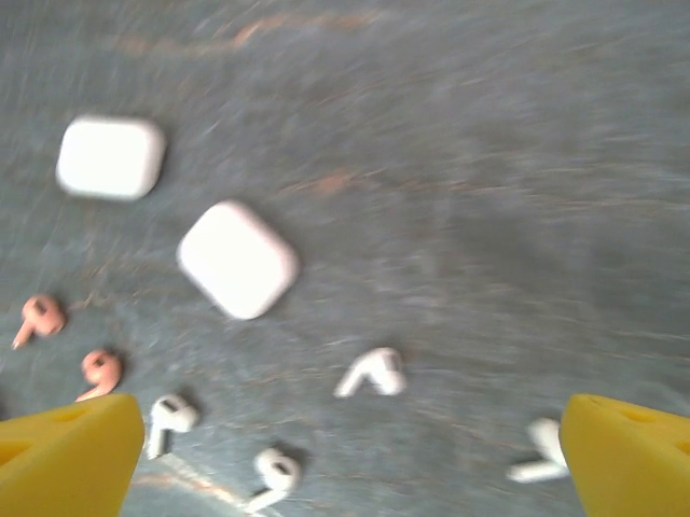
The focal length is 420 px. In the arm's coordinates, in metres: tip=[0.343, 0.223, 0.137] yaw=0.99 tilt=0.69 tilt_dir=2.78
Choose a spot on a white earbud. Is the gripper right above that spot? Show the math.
White earbud: pixel (380, 365)
Spot straight below the gripper: (392, 379)
Gap right in the picture ≈ -0.006 m
Gap up in the picture ≈ 0.006 m
Picture right, in the arm's axes = (cos(yaw), sin(yaw)) = (cos(0.99), sin(0.99)) = (0.549, 0.836)
Picture up, in the arm's axes = (-sin(yaw), cos(yaw)) = (-0.836, 0.549)
Move = gap right · picture right + gap up · picture up = -0.006 · (0.549, 0.836) + 0.006 · (-0.836, 0.549) = (-0.008, -0.002) m
Target = tip + move = (0.343, 0.223) + (-0.008, -0.002) = (0.335, 0.221) m
Distance to move = √((-0.008)² + (-0.002)²) = 0.008 m
Lined up (within 0.02 m)? 0.008 < 0.02, so yes
